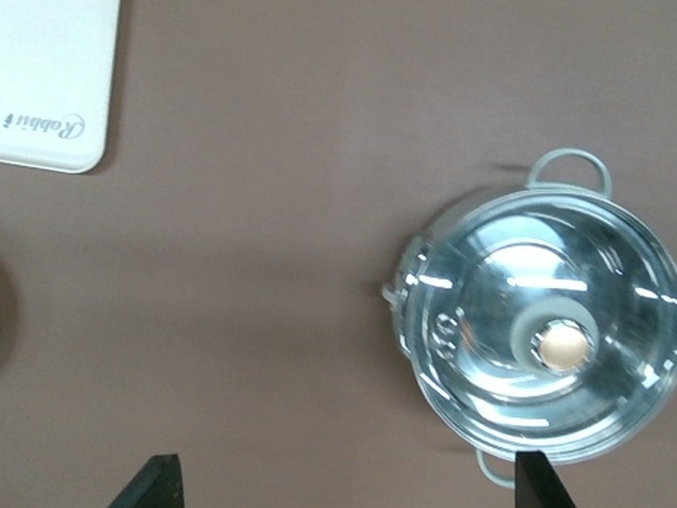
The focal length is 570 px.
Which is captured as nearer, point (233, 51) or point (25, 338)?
point (233, 51)

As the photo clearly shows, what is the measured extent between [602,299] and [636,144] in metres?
0.172

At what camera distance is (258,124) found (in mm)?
609

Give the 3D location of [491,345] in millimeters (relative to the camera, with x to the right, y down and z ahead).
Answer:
(148, 89, 536)

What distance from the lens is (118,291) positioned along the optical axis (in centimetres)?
64.6

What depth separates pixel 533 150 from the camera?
22.79 inches

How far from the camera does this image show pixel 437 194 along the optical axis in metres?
0.595

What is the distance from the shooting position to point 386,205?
0.603m

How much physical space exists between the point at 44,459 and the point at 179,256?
0.292 metres

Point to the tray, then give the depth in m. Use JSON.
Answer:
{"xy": [3, 50], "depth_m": 0.629}

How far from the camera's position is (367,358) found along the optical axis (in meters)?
0.623

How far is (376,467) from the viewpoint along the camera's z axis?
635mm

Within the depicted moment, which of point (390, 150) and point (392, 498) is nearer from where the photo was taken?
point (390, 150)

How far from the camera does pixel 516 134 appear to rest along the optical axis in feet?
1.900

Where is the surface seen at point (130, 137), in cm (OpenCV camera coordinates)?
(-22.3, -12.5, 62.6)

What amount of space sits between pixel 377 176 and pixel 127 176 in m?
0.272

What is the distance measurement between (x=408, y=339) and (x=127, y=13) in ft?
1.476
